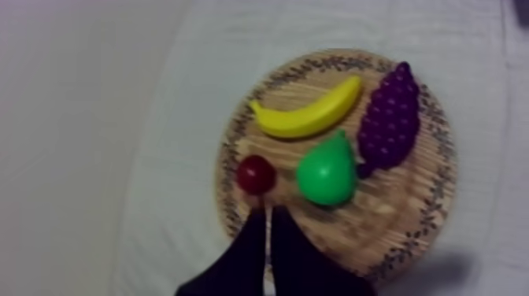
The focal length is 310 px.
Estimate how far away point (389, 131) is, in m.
0.310
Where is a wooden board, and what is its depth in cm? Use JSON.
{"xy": [397, 216], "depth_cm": 32.7}
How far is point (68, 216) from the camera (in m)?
0.465
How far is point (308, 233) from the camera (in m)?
0.378
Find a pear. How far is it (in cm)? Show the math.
Location: (326, 172)
Edges: (315, 146), (342, 203)
Span in the image = √((342 − 315)² + (203 − 146)²) = 63 px
Real span ≈ 7.1 cm
Depth = focal length × real span / span in the image = 310 × 7.1 / 63 = 34.9 cm
